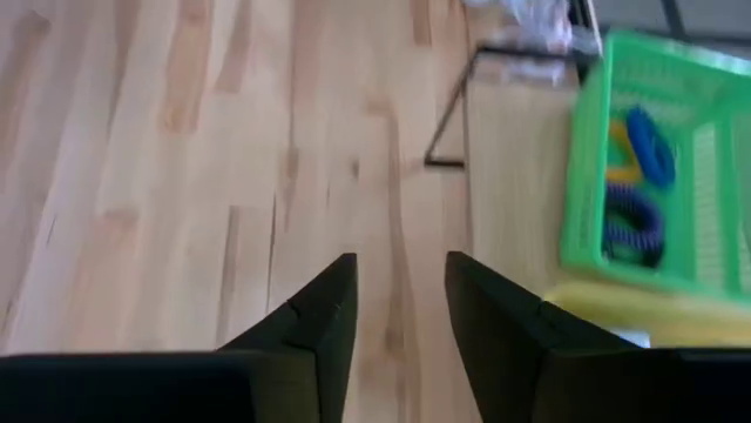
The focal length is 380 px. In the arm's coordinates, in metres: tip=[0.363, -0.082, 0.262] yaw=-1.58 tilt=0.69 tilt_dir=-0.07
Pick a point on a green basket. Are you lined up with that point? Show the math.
Green basket: at (687, 81)
Spot straight below the gripper: (371, 323)
Offset right in the image: about 0.199 m
Offset up in the image: about 0.143 m
Image right, in the arm's axes = (cos(yaw), sin(yaw)) = (cos(-1.58), sin(-1.58)) = (-0.009, -1.000)
Image up, in the arm's axes = (-sin(yaw), cos(yaw)) = (1.000, -0.009)
Move = offset right * image right + offset up * image up = 0.199 * (-0.009, -1.000) + 0.143 * (1.000, -0.009) = (0.141, -0.200) m
Goal = tip + move = (0.363, -0.082) + (0.141, -0.200) = (0.504, -0.282) m
Distance to move = sqrt(0.141^2 + (-0.200)^2) = 0.245 m
Lined up (within 0.02 m)? 0.245 >= 0.02, so no
